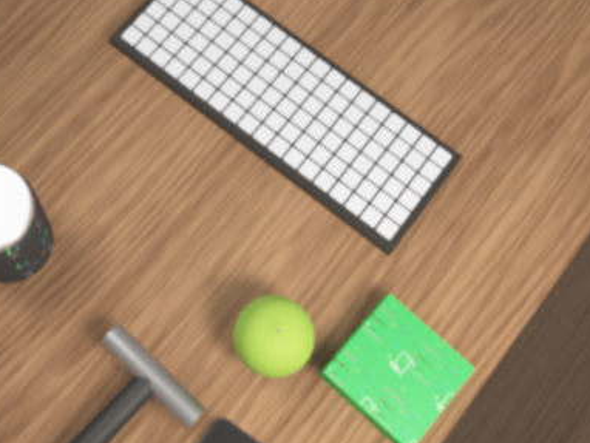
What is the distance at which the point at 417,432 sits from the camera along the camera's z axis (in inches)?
31.30

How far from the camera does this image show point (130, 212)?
0.84 meters

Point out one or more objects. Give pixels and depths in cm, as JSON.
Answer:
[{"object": "box", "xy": [396, 372], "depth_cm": 80.6}, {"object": "keyboard", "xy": [288, 104], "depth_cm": 87.4}, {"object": "hammer", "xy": [104, 428], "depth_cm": 76.1}]

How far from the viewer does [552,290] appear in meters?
1.77

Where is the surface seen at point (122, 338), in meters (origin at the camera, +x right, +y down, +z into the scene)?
(-0.156, 0.106, 0.783)

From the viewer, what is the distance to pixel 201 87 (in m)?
0.87

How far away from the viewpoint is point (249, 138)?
0.86 metres

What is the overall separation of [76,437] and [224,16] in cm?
43.9

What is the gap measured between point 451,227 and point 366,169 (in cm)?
10.4

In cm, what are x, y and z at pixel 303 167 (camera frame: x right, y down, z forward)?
(0.8, -5.4, 85.9)

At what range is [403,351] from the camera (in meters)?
0.81

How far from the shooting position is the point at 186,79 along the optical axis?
0.87m

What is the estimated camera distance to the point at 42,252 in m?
0.78
